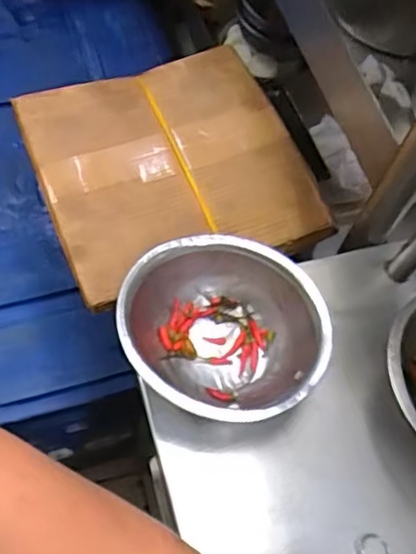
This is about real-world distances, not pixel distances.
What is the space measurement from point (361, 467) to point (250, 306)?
0.174 meters

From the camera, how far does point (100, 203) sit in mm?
660

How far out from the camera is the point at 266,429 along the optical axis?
57.1 cm

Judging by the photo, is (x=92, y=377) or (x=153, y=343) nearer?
(x=153, y=343)

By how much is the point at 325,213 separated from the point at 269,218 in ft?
0.218

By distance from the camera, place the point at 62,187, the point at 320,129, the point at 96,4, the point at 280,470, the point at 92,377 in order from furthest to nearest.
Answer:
1. the point at 96,4
2. the point at 320,129
3. the point at 92,377
4. the point at 62,187
5. the point at 280,470

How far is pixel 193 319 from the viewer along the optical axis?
59.0 cm

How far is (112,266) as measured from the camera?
0.632 metres

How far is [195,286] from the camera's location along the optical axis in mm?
590

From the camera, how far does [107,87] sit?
0.743 metres

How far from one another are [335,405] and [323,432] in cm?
3.0

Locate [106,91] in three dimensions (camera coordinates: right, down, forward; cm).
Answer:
(-12.6, -22.9, 73.4)

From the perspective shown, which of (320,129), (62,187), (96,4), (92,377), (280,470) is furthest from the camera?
(96,4)

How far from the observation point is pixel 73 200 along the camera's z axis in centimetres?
65.5

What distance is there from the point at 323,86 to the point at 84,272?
0.562 meters

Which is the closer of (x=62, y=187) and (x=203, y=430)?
(x=203, y=430)

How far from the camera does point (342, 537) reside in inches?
20.79

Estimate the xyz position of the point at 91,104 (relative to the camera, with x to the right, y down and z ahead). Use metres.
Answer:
(-0.140, -0.208, 0.715)

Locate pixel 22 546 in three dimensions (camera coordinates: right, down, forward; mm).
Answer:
(-92, 132, 304)

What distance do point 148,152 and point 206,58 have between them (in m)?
0.165

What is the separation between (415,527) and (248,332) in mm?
218

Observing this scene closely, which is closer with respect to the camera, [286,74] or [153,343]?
[153,343]

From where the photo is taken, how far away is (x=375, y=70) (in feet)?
2.317
